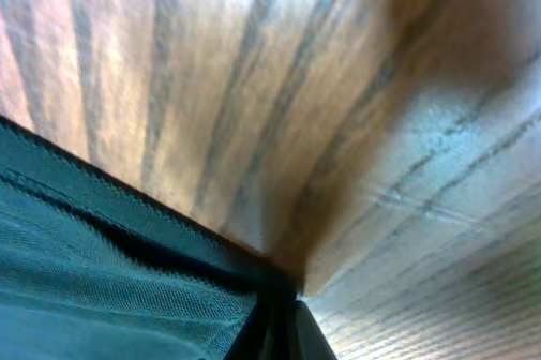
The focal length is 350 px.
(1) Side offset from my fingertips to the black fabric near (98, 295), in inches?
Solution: Left 2.3 in.
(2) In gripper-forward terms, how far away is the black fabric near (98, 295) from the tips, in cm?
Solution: 1.7 cm.
